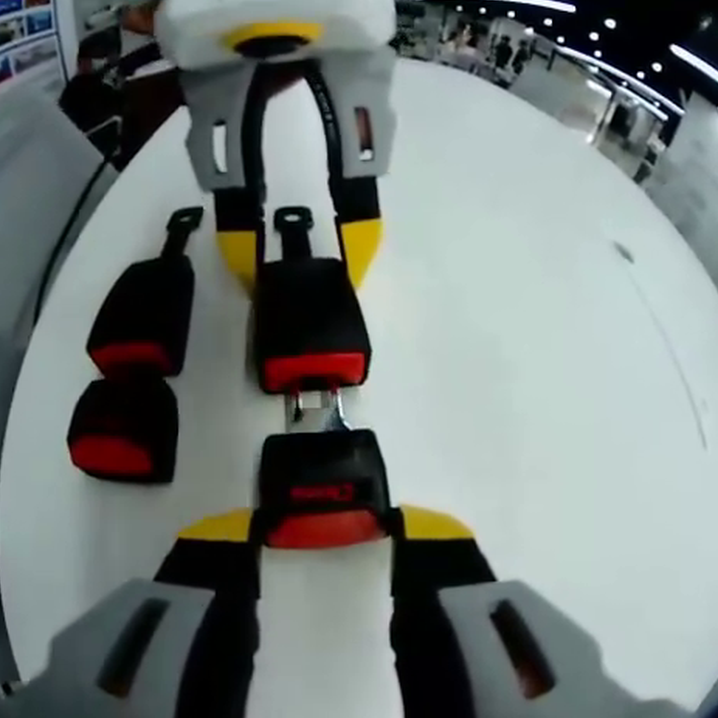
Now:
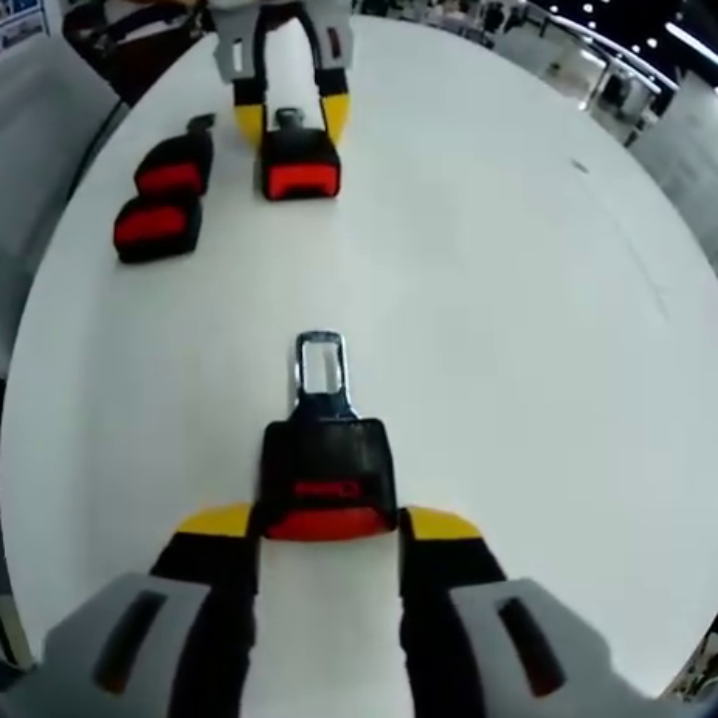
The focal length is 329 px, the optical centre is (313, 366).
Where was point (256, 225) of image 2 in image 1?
[247, 437]
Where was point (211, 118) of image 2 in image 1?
[198, 216]
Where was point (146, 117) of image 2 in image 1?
[127, 203]
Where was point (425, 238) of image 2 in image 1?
[466, 448]
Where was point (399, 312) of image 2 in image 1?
hidden
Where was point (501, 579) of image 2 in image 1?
on the gripper
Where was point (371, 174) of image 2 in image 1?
[402, 332]
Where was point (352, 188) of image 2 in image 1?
[377, 364]
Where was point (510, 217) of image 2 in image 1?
[566, 379]
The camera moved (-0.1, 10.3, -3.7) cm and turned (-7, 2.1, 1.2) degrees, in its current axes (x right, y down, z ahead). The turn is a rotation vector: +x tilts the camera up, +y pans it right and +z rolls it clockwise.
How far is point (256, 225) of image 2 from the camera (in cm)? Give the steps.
Match in image 1: (247, 437)
Lens distortion: too large to triangulate
Estimated depth ≈ 18.9 cm
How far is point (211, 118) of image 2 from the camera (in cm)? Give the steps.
Match in image 1: (198, 216)
Lens distortion: too large to triangulate
Estimated depth ≈ 24.8 cm
